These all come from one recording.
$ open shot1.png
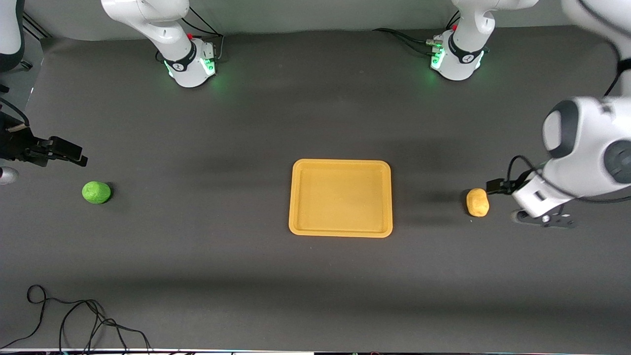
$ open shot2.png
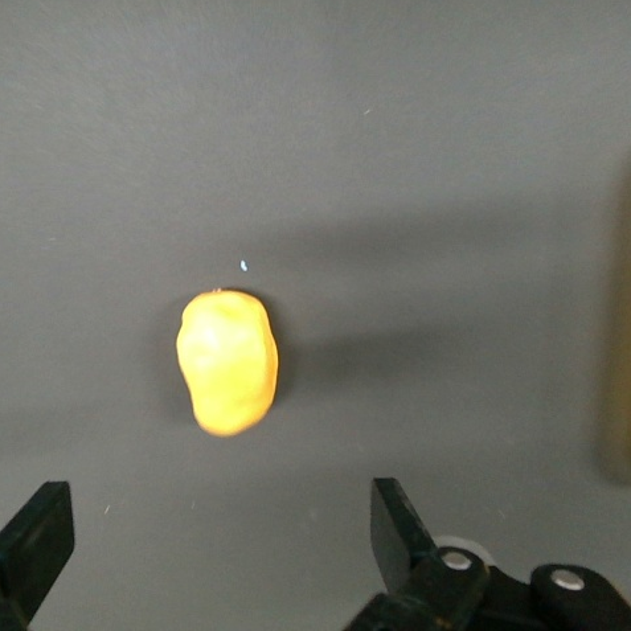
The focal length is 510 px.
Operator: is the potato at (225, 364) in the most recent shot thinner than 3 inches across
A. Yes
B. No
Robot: A
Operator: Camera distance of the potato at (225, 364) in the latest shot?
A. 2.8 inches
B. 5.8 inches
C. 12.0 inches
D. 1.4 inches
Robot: C
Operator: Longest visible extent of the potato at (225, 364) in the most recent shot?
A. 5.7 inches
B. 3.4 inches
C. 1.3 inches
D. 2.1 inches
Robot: B
